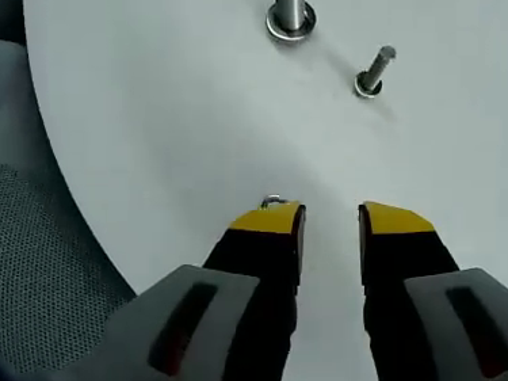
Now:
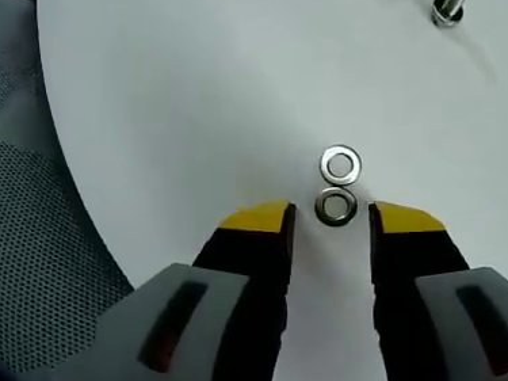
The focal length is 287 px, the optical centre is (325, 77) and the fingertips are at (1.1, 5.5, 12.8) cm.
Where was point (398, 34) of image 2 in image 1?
[324, 106]
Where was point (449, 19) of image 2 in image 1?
[368, 93]
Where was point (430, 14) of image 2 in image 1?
[353, 87]
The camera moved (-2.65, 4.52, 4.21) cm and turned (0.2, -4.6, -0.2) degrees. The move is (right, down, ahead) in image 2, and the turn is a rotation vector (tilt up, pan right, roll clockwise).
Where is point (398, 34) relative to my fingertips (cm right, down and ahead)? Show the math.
In image 1: (324, 106)
Lens distortion: small
Without the rotation = (324, 106) rotated by (-0.2, 4.6, 0.2) degrees = (347, 107)
Disparity in y = 107 − 34 = 73 px
Pixels from centre = 107 − 77 = 30 px
Depth = (focal length × move down − pixels from centre × move ahead) / disparity = (287 × 4.52 − 30 × 4.21) / 73 = (1297.24 − 126.3) / 73 = 1170.94 / 73 = 16.0 cm
Right of the camera ≈ 4.2 cm
Down from the camera ≈ -2.5 cm
Offset = (right, down, depth) − fingertips = (4.2, -2.5, 16.0) − (1.1, 5.5, 12.8) = (3.1, -8.0, 3.2) cm
Is that point where the fingertips would close? no
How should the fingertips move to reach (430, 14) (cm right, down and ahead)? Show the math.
In image 1: (353, 87)
Lens distortion: small
Without the rotation = (353, 87) rotated by (-0.2, 4.6, 0.2) degrees = (376, 88)
Disparity in y = 88 − 14 = 74 px
Pixels from centre = 88 − 77 = 11 px
Depth = (focal length × move down − pixels from centre × move ahead) / disparity = (287 × 4.52 − 11 × 4.21) / 74 = (1297.24 − 46.31) / 74 = 1250.93 / 74 = 16.9 cm
Right of the camera ≈ 6.6 cm
Down from the camera ≈ -4.0 cm
Offset = (right, down, depth) − fingertips = (6.6, -4.0, 16.9) − (1.1, 5.5, 12.8) = (5.5, -9.5, 4.1) cm
Is that point where the fingertips would close? no
